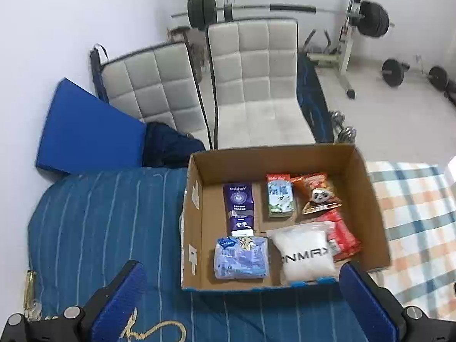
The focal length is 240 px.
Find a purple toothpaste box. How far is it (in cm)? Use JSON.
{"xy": [238, 206], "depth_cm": 47.3}
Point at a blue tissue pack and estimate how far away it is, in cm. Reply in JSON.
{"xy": [240, 259], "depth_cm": 38.9}
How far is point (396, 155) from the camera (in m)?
1.40
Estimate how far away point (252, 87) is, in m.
1.03
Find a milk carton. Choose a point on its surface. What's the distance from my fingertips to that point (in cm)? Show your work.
Where the fingertips would meet: at (241, 252), depth: about 13.1 cm
Milk carton: at (279, 197), depth: about 46.4 cm
Forward = object depth - fingertip depth = 46.4 - 13.1 = 33.3 cm
Right of the fingertips: about 7.5 cm
Down from the fingertips: about -2.2 cm
Total distance = sqrt(forward^2 + right^2 + down^2) = sqrt(33.3^2 + 7.5^2 + (-2.2)^2) = 34.2 cm
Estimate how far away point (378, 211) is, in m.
0.36
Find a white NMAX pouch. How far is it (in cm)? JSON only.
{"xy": [304, 259], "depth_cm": 36.8}
